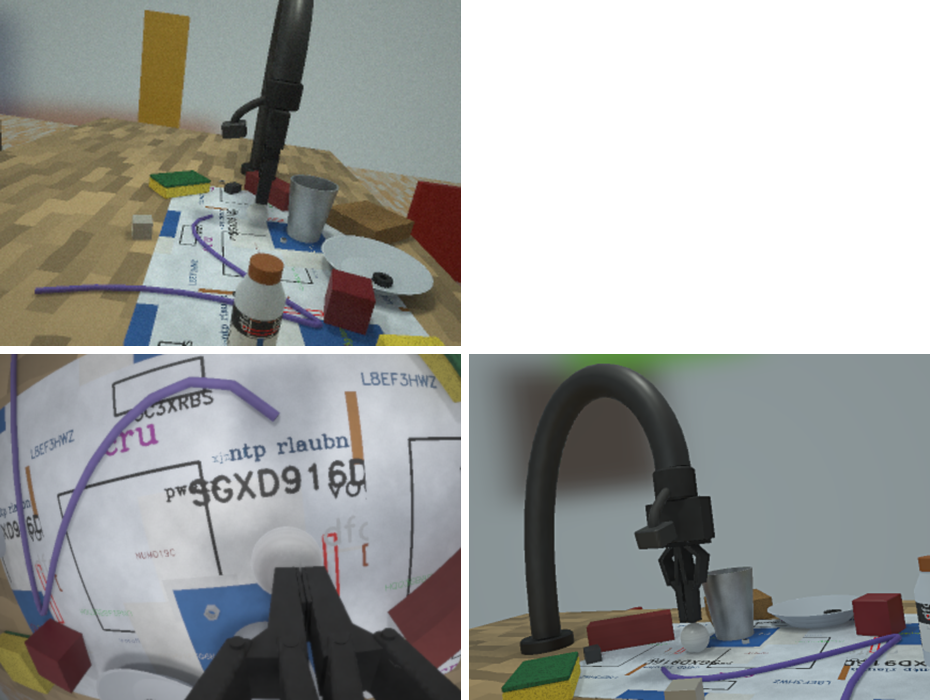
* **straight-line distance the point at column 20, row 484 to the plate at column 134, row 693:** 22.9 cm
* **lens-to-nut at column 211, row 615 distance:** 17.9 cm
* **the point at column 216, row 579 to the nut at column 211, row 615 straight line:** 2.9 cm
